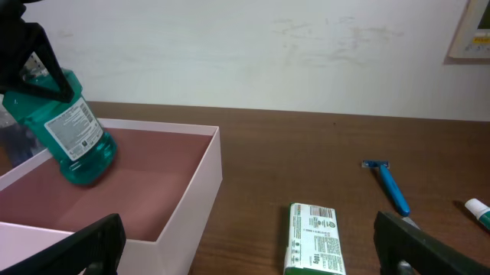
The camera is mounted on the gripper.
How far left or right of the fingertips is the blue Listerine mouthwash bottle near [44, 103], in inches?
Answer:
left by 8.3
